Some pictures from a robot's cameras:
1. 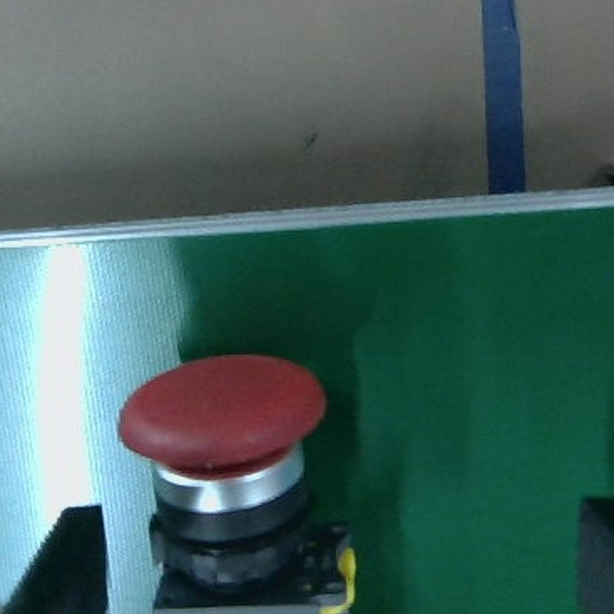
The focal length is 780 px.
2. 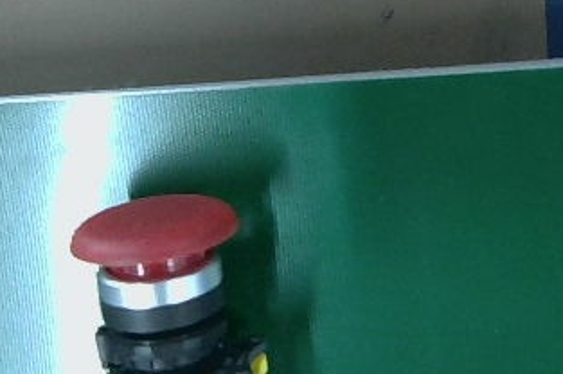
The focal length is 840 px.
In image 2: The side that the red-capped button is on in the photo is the left.
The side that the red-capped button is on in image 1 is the left.
